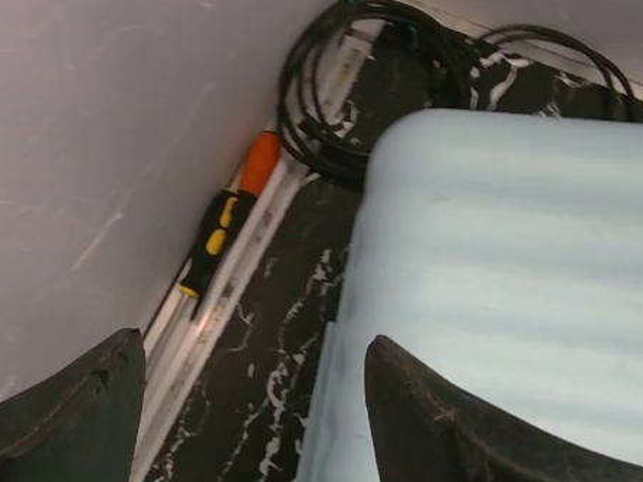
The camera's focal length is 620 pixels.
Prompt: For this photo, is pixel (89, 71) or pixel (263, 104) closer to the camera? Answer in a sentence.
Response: Pixel (89, 71) is closest.

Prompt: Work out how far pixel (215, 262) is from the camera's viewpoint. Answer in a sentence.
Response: I'd estimate 54.1cm.

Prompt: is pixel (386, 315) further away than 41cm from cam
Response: No

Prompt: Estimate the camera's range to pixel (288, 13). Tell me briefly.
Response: About 51.7cm.

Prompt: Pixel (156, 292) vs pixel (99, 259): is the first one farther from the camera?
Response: Yes

